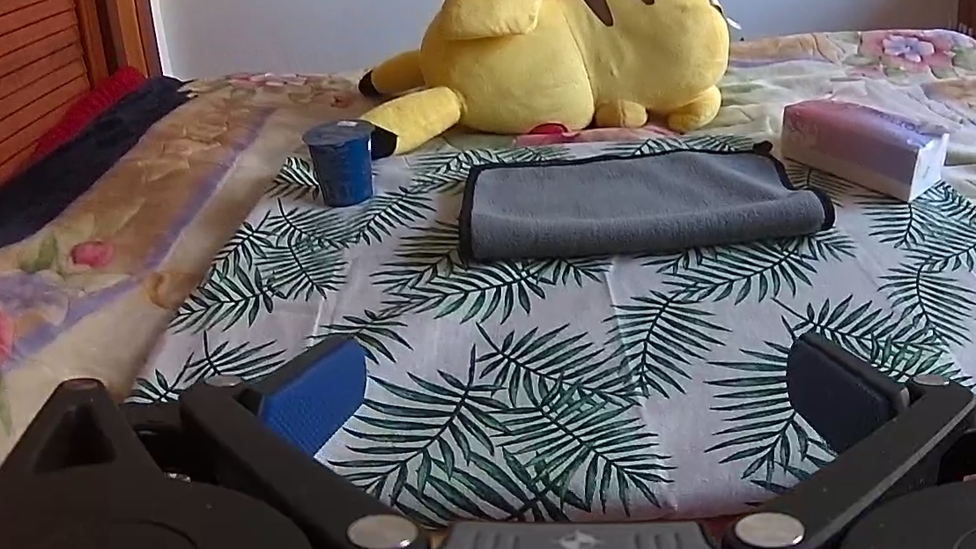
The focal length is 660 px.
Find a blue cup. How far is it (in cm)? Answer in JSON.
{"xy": [340, 163], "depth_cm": 56.2}
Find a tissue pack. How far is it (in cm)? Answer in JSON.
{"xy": [865, 148], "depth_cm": 57.6}
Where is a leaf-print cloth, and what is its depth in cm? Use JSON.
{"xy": [575, 371], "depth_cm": 37.2}
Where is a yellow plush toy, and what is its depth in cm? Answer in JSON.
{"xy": [575, 43], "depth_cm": 77.6}
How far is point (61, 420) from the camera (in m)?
0.069
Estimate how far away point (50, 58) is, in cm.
65.9
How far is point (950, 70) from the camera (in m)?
0.982
